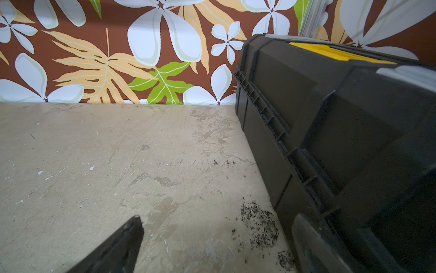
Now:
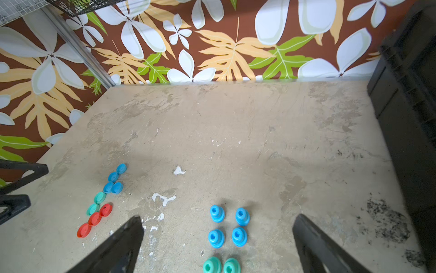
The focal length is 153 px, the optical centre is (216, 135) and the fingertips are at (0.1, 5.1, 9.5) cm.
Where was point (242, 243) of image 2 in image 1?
out of view
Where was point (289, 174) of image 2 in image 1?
[157, 198]
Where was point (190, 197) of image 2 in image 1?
out of view
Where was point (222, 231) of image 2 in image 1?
out of view
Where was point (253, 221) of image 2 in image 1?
out of view
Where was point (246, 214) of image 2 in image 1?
out of view
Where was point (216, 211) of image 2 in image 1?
out of view
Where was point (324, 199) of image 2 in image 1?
[198, 219]
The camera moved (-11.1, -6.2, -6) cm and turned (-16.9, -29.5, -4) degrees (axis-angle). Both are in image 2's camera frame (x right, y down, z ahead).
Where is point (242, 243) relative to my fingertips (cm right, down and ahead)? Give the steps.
Same point in image 1: out of view, so can't triangulate
Estimated depth ≈ 25.2 cm
Right of the camera ≈ 4.3 cm
Down from the camera ≈ 16.6 cm
Offset = (right, down, depth) - fingertips = (4.3, 16.6, 25.2) - (0.1, 5.1, 9.5) = (4.2, 11.5, 15.7) cm
If I closed now, would that point be between the fingertips? no
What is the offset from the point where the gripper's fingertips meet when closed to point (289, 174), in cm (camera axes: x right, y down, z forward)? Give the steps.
Same point in image 1: (157, 198)
Lens distortion: small
With the camera's turn undone = (157, 198) rotated by (16.9, 29.5, 4) degrees = (238, 146)
Disparity in x = 238 - 289 = -51 px
Pixels from centre = 238 - 216 = 22 px
Depth = (focal length × move right - pixels from centre × move ahead) / disparity = (153 × (-11.1) - 22 × (-6)) / (-51) = (-1698.3 - (-132)) / (-51) = -1566.3 / (-51) = 30.7 cm
Right of the camera ≈ 14.6 cm
Down from the camera ≈ 7.3 cm
Offset = (right, down, depth) - fingertips = (14.6, 7.3, 30.7) - (0.1, 5.1, 9.5) = (14.5, 2.2, 21.2) cm
If I closed now, would that point be between the fingertips? no
